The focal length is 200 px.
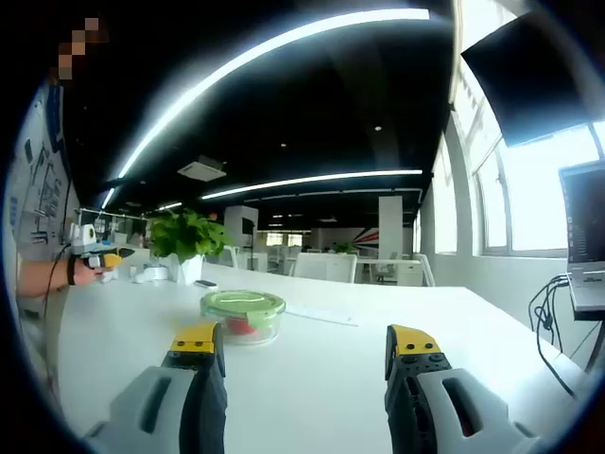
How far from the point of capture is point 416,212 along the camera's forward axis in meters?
5.573

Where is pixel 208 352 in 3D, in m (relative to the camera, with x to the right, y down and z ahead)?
(-0.047, 0.054, 0.071)

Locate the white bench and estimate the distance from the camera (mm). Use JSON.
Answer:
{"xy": [313, 377], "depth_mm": 230}

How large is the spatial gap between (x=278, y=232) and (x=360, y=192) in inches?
102.04

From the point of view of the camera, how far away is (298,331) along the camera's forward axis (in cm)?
40.3

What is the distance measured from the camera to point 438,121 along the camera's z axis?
85.14 inches

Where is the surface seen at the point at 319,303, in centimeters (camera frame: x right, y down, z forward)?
(2.8, 23.1, 64.5)

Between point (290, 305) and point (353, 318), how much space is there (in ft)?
0.663

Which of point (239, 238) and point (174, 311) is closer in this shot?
point (174, 311)

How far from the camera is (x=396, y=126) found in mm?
2499

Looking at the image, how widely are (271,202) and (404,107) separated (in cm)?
437.8

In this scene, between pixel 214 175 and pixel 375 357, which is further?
pixel 214 175

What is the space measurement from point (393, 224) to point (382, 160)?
2.379 metres

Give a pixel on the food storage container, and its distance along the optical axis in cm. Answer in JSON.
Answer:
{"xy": [243, 318], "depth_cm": 29.1}

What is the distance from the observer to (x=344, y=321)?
473 millimetres

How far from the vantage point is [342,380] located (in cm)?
22.2

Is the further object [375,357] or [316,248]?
[316,248]

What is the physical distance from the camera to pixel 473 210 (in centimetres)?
153.0

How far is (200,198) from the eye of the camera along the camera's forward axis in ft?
17.951
